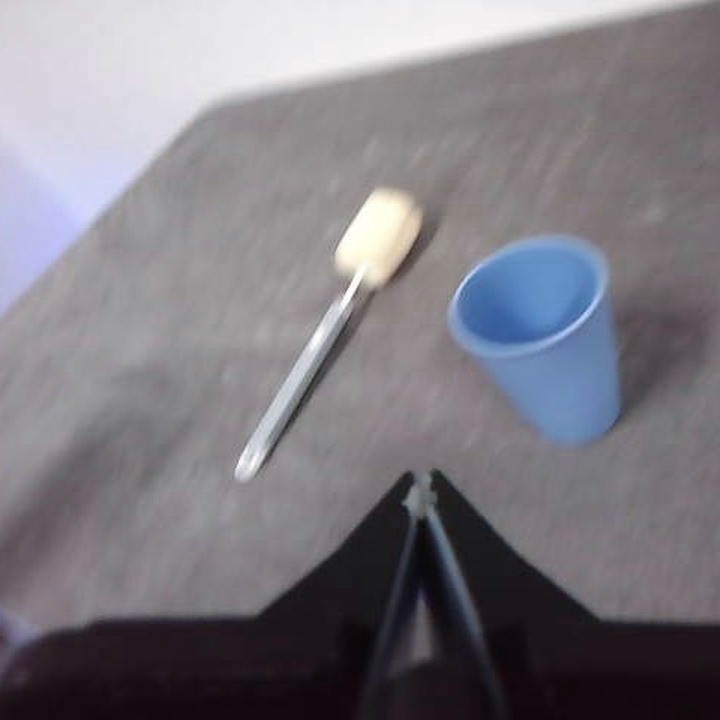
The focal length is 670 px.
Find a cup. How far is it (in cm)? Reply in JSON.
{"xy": [528, 314], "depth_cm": 40.4}
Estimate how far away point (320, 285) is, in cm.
61.8
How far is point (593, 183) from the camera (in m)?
0.556
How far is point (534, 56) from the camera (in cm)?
73.3
